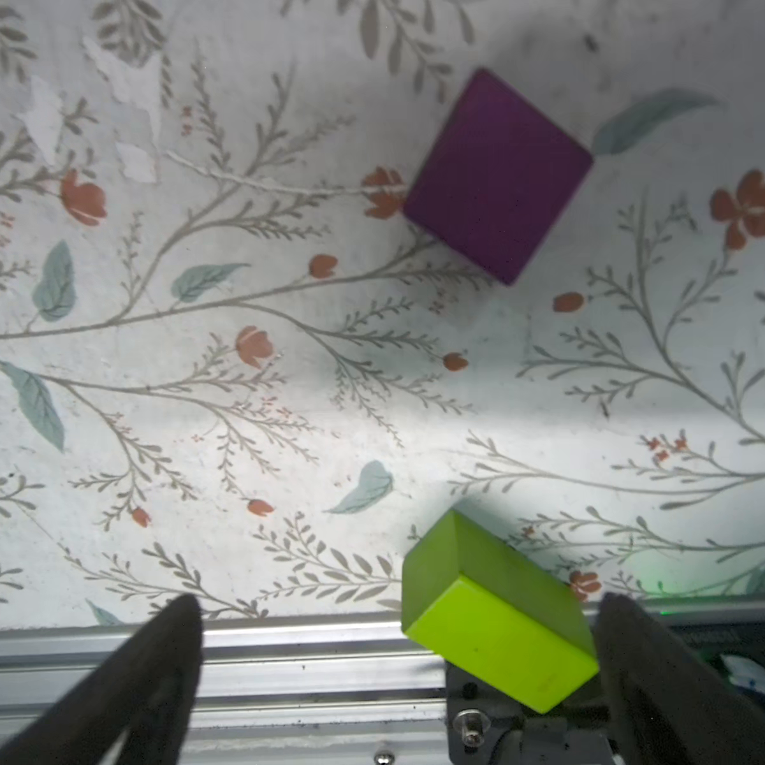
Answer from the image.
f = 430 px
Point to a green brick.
[497, 616]
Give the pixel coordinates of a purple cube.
[497, 175]
